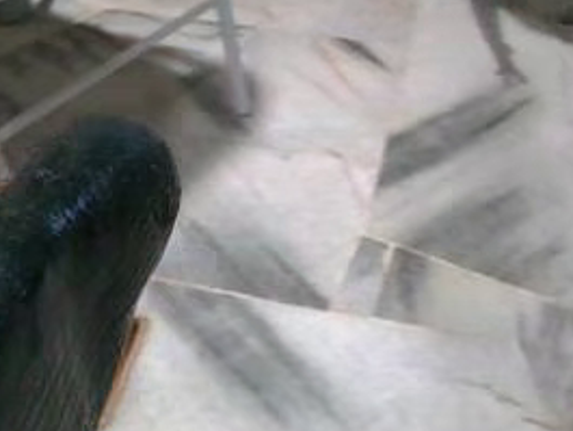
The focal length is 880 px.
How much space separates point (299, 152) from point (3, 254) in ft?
3.776

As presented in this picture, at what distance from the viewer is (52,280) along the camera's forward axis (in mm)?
74

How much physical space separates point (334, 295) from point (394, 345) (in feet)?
0.314

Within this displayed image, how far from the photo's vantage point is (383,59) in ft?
4.552

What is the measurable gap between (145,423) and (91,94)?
542 millimetres

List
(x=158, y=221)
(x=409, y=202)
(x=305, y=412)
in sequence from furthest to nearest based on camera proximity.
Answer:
(x=409, y=202) → (x=305, y=412) → (x=158, y=221)

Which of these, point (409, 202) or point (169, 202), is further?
point (409, 202)

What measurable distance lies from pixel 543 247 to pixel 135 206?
108.4cm

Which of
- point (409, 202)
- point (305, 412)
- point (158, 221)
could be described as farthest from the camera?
point (409, 202)

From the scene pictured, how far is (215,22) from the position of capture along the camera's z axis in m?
1.425

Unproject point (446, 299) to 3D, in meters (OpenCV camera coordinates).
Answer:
(0.193, 0.101, 1.053)

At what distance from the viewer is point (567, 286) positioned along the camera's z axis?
107.4 cm

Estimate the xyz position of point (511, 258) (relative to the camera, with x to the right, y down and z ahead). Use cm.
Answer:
(28.6, 5.5, 110.1)

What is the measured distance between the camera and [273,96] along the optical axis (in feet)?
4.279

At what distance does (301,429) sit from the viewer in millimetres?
932

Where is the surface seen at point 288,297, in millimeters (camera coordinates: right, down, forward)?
(4, 96, 1047)

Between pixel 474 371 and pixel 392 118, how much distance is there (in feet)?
1.443

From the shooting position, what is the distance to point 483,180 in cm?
120.1

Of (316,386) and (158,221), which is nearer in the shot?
(158,221)

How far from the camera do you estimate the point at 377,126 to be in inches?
50.01

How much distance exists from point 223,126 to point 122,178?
3.831ft

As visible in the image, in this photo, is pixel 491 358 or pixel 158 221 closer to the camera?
pixel 158 221

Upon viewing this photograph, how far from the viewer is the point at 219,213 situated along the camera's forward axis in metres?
1.134
